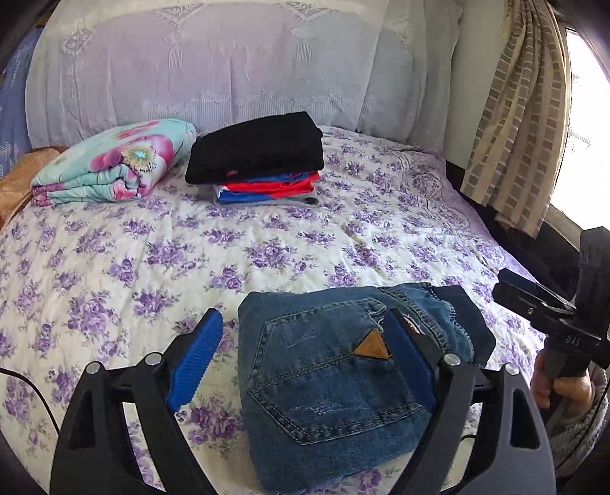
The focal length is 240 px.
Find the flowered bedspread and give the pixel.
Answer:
[114, 274]

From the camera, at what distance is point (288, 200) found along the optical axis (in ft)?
1.708

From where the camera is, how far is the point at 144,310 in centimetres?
22.3

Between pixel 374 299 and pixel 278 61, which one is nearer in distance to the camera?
pixel 374 299

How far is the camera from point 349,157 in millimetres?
715

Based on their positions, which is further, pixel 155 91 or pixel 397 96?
pixel 397 96

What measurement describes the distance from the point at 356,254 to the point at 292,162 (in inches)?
8.48

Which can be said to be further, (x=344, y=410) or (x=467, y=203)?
(x=467, y=203)

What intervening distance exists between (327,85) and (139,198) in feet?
2.234

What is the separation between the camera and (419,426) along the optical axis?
0.112m

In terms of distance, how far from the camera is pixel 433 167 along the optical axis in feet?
2.578

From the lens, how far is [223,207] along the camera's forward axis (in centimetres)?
45.5

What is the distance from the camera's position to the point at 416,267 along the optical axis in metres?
0.399

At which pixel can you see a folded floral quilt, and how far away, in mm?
(111,164), 352 mm

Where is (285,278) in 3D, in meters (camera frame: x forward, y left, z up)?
(0.317, 0.023, -0.037)

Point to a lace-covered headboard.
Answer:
(214,65)

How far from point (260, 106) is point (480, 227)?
87.3 centimetres

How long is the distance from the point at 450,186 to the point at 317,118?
54.1 centimetres

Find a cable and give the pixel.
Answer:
(29, 382)

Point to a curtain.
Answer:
(522, 114)

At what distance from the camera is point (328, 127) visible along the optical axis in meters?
0.753

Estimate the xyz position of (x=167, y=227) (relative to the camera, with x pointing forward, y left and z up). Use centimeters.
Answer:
(35.7, 23.3, 4.0)

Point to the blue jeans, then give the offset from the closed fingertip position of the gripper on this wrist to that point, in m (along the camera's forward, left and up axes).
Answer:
(336,385), offset (0.017, -0.024, -0.061)
